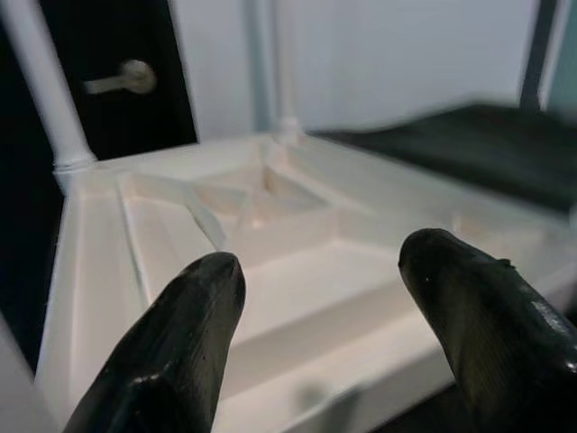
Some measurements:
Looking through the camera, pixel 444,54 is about 82.2 cm away.
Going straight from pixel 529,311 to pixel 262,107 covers 71.9 cm.
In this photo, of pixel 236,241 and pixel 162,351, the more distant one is pixel 236,241.
